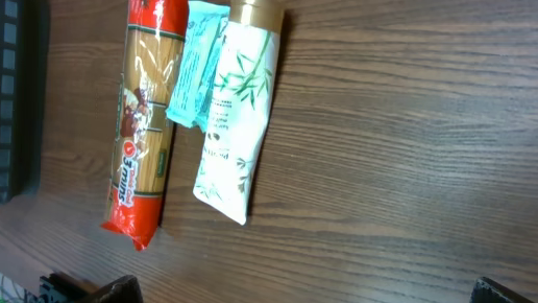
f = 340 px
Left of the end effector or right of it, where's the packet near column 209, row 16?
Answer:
Left.
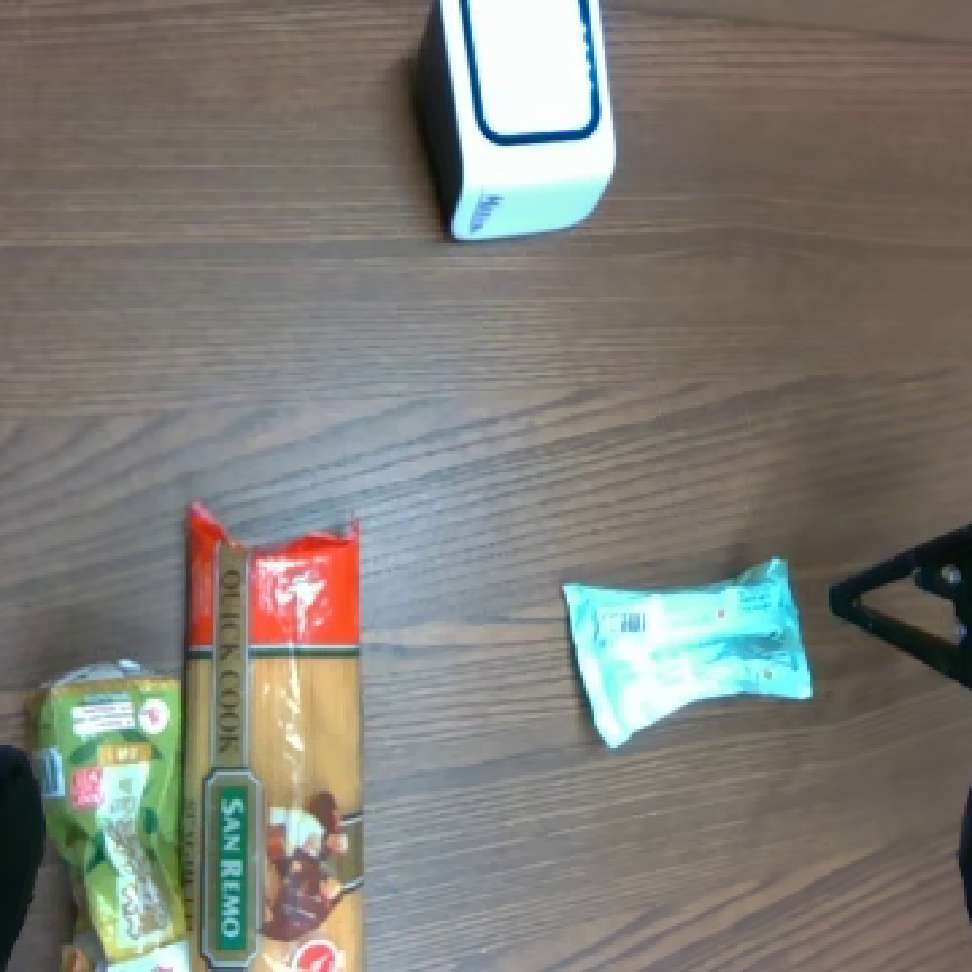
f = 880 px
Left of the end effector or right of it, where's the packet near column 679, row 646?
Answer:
Right.
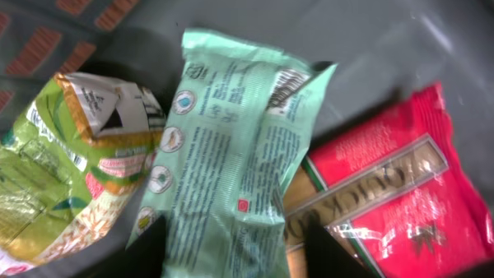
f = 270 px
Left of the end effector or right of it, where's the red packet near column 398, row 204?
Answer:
Right.
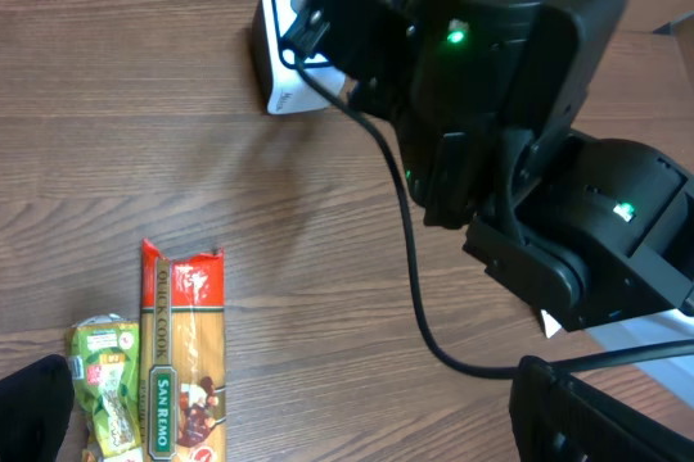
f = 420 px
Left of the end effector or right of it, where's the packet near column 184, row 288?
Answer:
Left.
